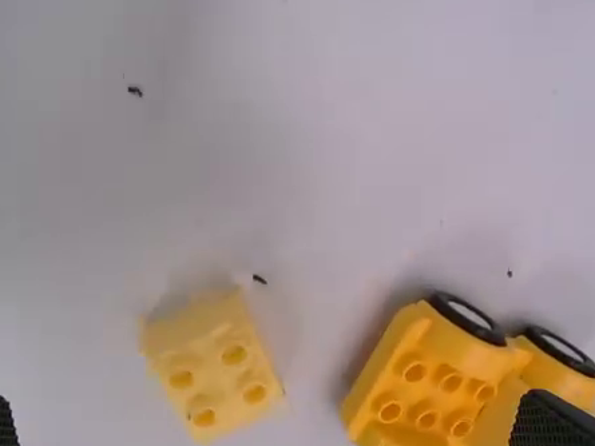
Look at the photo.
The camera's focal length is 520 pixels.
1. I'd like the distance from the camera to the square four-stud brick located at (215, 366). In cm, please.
14.8
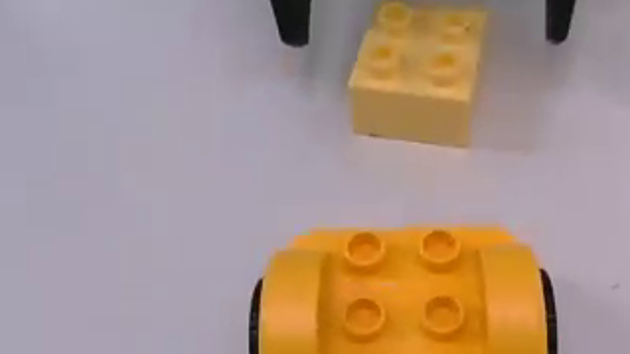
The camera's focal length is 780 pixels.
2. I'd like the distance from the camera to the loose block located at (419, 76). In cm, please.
19.8
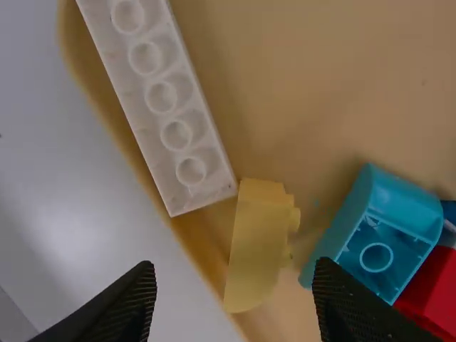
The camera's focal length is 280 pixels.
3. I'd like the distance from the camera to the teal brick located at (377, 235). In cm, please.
11.2
